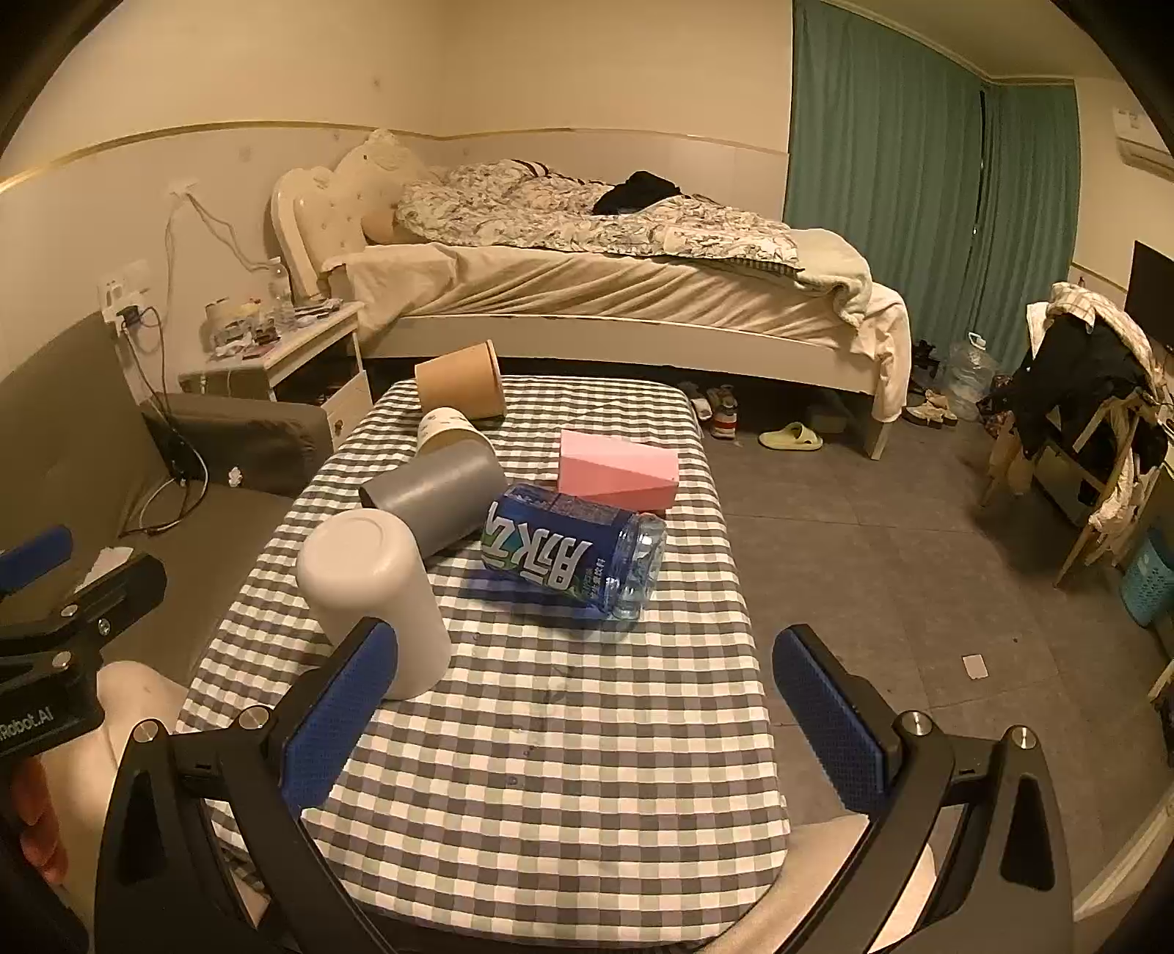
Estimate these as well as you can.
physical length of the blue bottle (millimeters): 113
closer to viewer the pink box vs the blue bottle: blue bottle
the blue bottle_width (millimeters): 60
